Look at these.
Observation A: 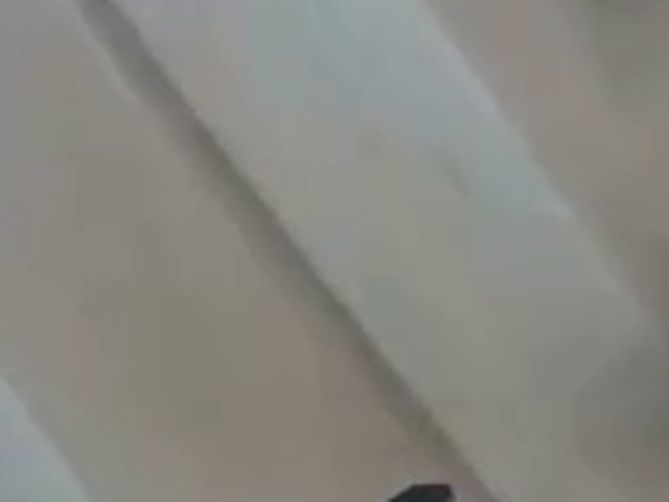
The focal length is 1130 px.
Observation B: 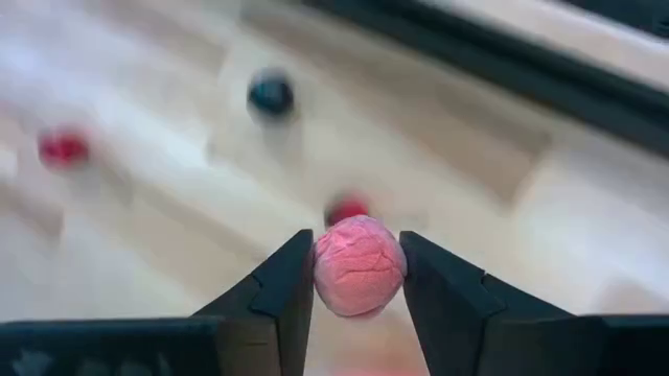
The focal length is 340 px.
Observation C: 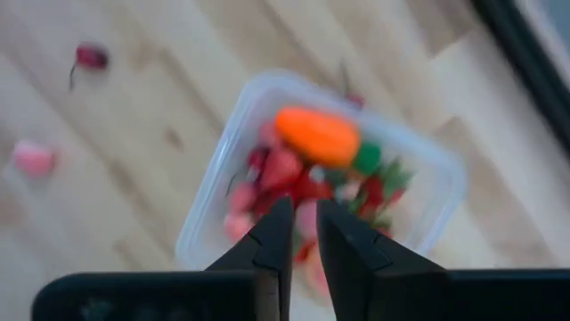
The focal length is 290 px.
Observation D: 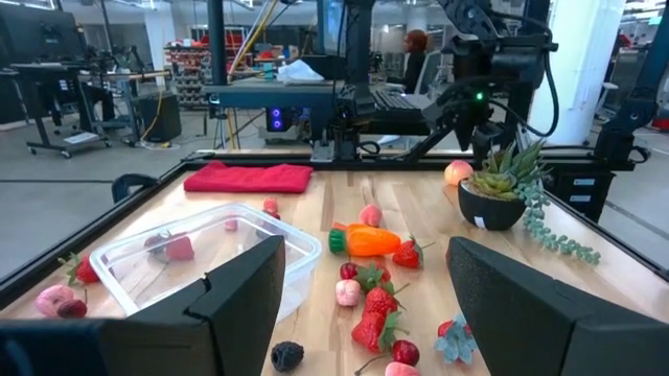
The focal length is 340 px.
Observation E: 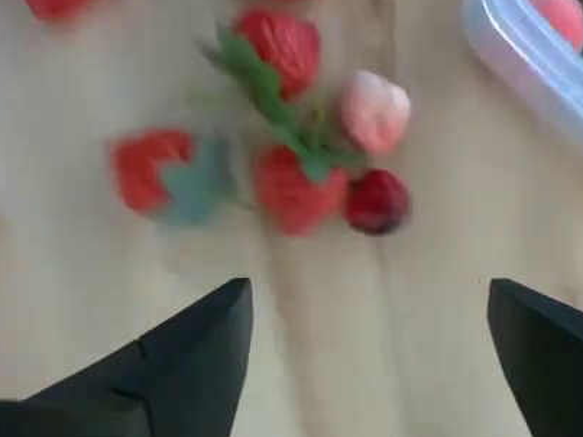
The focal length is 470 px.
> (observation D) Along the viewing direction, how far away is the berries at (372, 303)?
approximately 31 centimeters
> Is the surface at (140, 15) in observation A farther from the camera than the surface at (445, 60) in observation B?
yes
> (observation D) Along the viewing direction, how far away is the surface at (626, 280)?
approximately 39 centimeters
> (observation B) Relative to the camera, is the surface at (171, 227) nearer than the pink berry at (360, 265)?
no
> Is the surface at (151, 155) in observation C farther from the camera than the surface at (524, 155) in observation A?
yes
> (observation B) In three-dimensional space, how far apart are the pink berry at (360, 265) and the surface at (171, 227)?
approximately 16 centimeters
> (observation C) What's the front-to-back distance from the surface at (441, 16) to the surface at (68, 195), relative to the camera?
approximately 5 centimeters
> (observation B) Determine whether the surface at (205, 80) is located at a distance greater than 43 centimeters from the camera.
no
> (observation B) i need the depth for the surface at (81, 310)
approximately 24 centimeters
